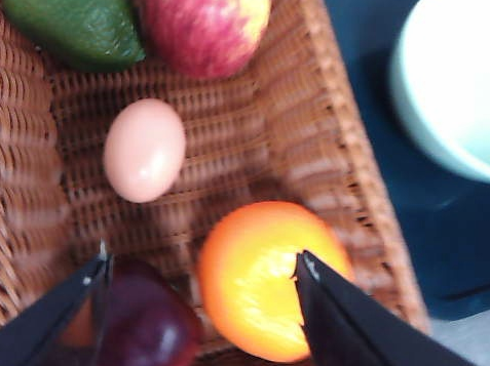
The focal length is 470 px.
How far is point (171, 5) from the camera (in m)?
0.242
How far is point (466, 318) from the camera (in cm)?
30.2
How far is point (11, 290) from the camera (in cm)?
20.9
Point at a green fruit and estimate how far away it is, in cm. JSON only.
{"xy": [57, 0], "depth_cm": 24.4}
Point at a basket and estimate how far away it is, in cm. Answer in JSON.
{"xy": [275, 131], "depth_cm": 29.6}
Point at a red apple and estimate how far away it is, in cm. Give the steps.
Pixel: (208, 1)
Opposite edges: (145, 5), (270, 11)
Apparent span = sqrt((270 - 145)**2 + (11 - 5)**2) = 125 px
Actual span ~ 6.8 cm
Distance = focal length * actual span / apparent span = 470 * 6.8 / 125 = 25.6 cm
